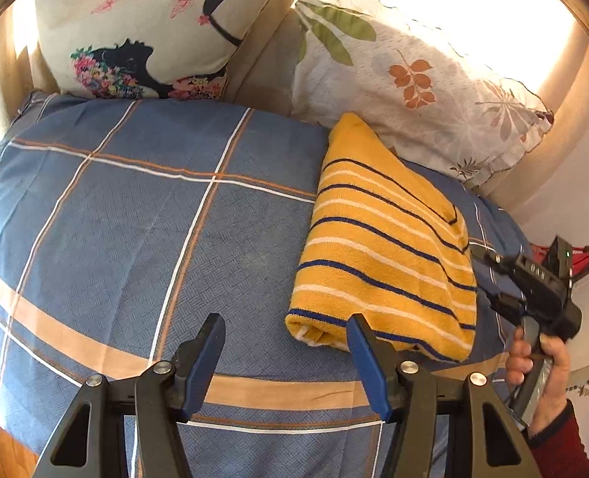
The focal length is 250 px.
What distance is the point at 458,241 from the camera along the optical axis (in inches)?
9.88

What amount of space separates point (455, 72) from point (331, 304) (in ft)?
1.157

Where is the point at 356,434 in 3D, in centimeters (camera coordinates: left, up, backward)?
(-5.6, -17.1, -16.4)

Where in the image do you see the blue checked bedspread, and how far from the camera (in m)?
(134, 239), 0.199 m

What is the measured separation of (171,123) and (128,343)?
0.892 feet

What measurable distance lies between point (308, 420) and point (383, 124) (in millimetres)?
394

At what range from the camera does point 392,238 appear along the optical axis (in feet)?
0.682

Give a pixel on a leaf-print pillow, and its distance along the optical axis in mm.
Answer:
(416,86), 267 mm

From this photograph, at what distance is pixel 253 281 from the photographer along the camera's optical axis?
212mm

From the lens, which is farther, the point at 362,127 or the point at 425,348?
the point at 362,127

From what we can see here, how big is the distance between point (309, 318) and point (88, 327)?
189 millimetres

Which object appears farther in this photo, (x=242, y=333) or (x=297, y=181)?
(x=297, y=181)

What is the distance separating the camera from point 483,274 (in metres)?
0.267

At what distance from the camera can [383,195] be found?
0.757 feet

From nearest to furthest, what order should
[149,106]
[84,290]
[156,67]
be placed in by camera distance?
[84,290] → [156,67] → [149,106]

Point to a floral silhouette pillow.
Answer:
(142, 37)

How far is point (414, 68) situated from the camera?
244 millimetres

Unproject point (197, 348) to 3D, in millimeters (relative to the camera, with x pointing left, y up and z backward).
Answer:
(36, -41, -82)

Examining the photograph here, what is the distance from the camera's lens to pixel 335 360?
19.6 cm

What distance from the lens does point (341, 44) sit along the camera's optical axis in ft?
0.789
